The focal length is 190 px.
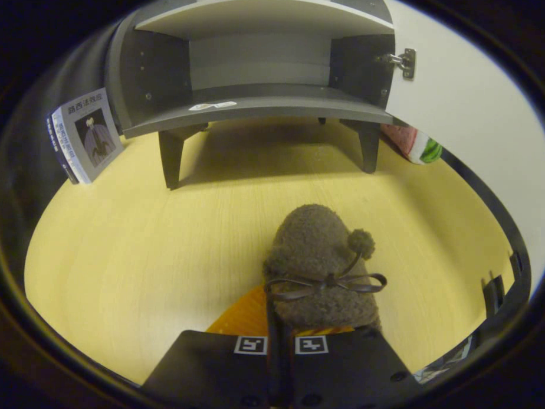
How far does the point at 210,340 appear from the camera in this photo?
0.196ft

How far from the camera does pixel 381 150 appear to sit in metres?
0.36

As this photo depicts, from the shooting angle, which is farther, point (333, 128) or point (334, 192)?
point (333, 128)

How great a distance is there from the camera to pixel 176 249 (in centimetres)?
19.6

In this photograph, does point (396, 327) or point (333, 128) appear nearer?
point (396, 327)

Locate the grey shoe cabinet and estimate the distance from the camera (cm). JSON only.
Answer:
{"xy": [259, 103], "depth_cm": 19.7}

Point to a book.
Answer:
[85, 136]

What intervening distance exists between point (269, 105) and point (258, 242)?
0.572 ft

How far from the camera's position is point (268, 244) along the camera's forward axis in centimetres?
20.4

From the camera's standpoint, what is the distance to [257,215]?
0.23 meters

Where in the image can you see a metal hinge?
(405,62)

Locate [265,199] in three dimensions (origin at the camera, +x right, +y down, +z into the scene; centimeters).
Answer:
(-0.9, -0.8, 25.2)

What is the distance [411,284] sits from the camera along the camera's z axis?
162 mm

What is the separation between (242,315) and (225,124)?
18.29 inches

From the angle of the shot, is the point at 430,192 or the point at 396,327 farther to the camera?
the point at 430,192

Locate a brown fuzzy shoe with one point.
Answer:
(319,268)

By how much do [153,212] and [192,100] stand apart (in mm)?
209

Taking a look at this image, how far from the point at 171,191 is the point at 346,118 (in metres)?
0.27

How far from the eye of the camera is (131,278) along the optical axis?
0.537ft

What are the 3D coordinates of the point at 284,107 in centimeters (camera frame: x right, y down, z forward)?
(1.2, -12.1, 18.6)

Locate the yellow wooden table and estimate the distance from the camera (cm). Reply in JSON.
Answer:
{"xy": [135, 239], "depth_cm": 20.2}

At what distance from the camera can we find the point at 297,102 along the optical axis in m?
0.20
